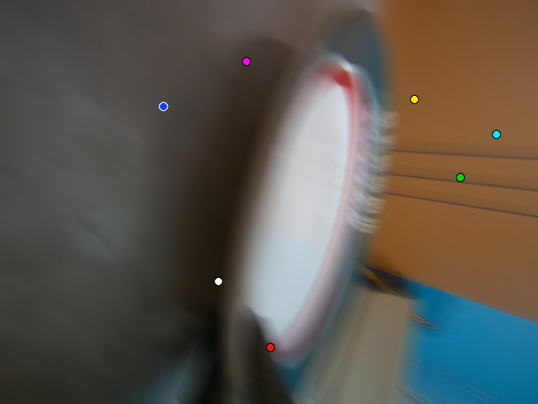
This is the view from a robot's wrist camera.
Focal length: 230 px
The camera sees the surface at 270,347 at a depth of 7.4 centimeters.
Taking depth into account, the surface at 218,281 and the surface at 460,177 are 35.1 centimeters apart.
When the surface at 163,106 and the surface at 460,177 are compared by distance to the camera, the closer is the surface at 163,106.
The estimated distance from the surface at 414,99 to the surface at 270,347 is 30.8 centimeters.
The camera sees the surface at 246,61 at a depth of 7.8 centimeters.
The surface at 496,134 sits 27.4 centimeters from the camera.
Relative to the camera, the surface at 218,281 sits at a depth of 8.8 centimeters.
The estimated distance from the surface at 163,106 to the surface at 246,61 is 3.8 centimeters.
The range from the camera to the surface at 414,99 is 28.3 centimeters.
